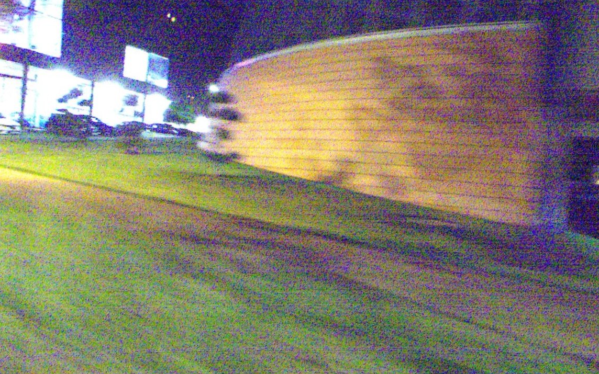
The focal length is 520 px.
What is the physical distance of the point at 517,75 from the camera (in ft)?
41.3

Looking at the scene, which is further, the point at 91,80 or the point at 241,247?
the point at 91,80

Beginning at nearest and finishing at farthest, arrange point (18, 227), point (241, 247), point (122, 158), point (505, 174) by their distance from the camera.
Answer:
point (18, 227)
point (241, 247)
point (505, 174)
point (122, 158)

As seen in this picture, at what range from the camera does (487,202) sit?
39.9ft

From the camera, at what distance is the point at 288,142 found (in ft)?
54.1

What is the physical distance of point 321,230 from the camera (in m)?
9.41

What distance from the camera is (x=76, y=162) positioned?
53.2 feet

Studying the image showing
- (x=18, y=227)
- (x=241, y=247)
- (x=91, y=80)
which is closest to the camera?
(x=18, y=227)

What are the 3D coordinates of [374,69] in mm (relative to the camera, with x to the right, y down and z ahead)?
(2197, -3306, 14889)

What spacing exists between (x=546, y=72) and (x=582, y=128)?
21558mm

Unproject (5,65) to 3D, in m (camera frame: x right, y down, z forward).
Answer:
(-23.53, -9.46, 42.50)

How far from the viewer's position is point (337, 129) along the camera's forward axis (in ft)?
49.6

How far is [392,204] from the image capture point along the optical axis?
12511 millimetres

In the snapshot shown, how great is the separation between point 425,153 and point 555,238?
581 centimetres

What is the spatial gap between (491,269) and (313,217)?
3.93 meters

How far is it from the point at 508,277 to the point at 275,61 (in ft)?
43.3

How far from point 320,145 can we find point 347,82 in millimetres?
2007

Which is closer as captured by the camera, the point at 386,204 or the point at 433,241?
the point at 433,241

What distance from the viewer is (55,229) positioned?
5948mm

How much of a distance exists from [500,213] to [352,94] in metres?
5.51

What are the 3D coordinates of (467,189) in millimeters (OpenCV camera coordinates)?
(4135, 60, 12446)

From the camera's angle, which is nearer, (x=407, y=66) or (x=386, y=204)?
(x=386, y=204)

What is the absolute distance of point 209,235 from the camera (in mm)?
8061
